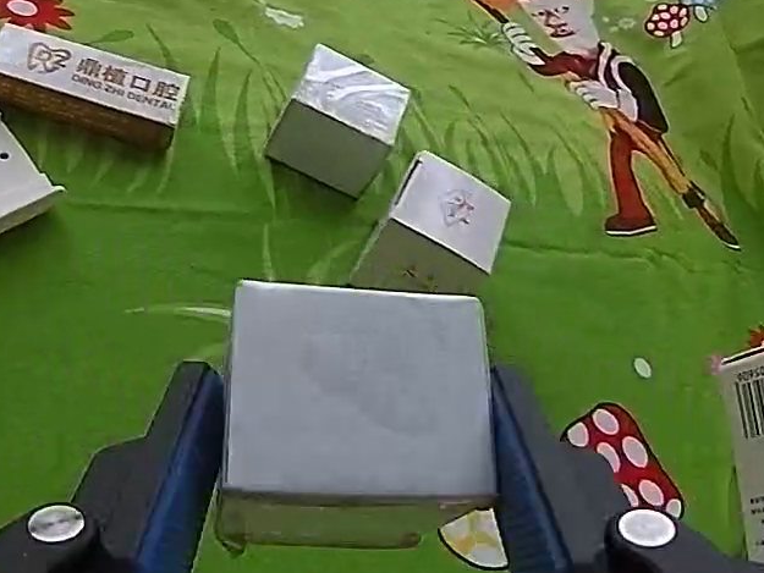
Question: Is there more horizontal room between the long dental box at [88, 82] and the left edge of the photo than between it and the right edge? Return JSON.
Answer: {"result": "no"}

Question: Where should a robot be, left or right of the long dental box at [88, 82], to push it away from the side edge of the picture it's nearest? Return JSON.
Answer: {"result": "left"}

